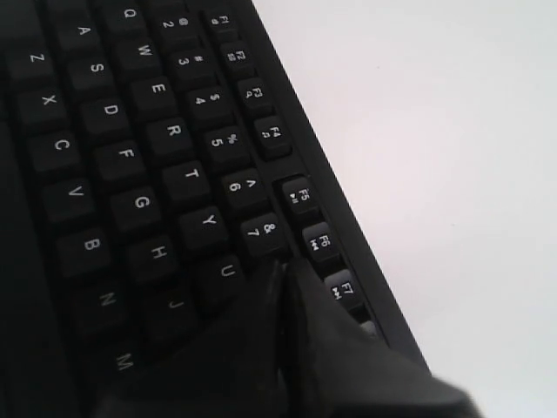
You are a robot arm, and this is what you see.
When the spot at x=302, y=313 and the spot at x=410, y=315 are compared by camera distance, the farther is the spot at x=410, y=315.
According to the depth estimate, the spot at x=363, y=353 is 7.0 cm from the camera.
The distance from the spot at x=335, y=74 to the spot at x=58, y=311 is 16.4 cm.
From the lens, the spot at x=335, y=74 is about 22.3 cm away.
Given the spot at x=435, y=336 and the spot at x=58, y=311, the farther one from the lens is the spot at x=435, y=336.
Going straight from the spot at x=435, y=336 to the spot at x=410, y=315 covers 1.3 cm.
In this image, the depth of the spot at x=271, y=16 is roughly 22.6 cm.
